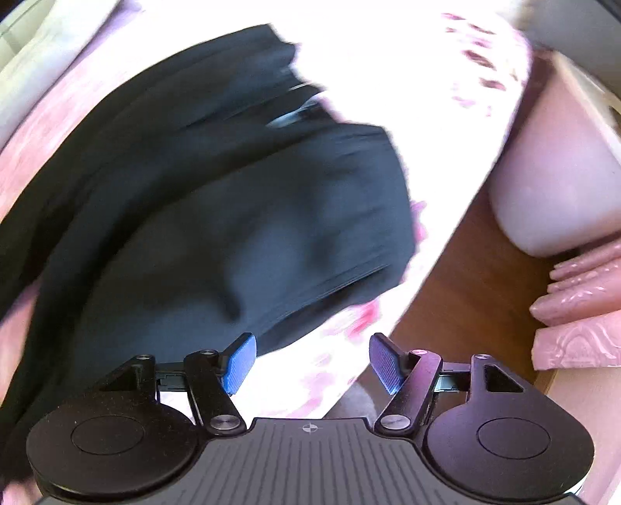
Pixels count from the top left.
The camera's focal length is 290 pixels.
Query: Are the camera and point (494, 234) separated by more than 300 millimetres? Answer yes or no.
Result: Yes
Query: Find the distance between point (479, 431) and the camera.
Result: About 48 millimetres from the camera.
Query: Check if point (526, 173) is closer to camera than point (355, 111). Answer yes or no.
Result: No
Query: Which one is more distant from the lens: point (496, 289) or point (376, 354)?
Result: Point (496, 289) lies farther out.
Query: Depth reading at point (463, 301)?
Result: Maybe 715 millimetres.
